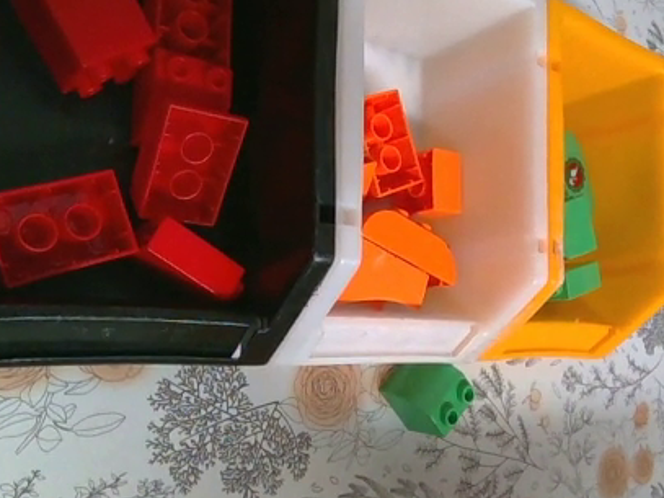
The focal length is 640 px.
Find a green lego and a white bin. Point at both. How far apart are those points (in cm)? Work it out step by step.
Green lego: at (431, 400), depth ≈ 32.3 cm
White bin: at (465, 54), depth ≈ 33.2 cm
Gap across the image ≈ 18.1 cm
Depth gap = 33.2 − 32.3 = 0.9 cm
Total distance = √(gap across the image² + depth gap²) = √(18.1² + 0.9²) = 18.1 cm
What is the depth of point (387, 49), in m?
0.344
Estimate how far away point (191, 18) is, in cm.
25.5
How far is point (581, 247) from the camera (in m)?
0.352
